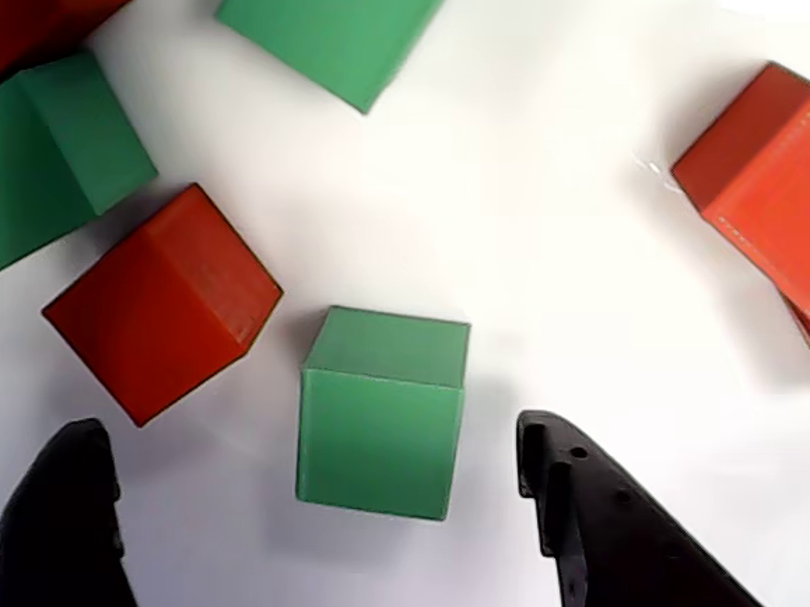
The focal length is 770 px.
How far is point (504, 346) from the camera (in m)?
0.117
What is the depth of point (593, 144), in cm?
10.5
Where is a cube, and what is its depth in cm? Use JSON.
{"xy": [382, 390], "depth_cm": 9.9}
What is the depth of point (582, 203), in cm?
10.8
